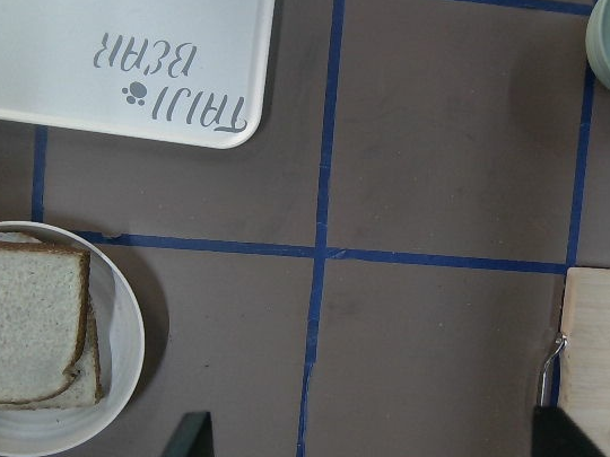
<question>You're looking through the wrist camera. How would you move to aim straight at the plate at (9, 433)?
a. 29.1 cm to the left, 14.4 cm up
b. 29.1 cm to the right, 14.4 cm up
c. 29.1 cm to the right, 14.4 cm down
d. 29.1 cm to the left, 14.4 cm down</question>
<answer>d</answer>
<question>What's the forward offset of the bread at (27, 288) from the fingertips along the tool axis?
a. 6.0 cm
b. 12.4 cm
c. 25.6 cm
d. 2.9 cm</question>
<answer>c</answer>
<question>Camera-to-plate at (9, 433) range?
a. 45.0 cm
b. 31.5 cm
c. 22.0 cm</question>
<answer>a</answer>
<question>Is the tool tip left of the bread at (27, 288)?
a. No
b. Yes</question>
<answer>a</answer>
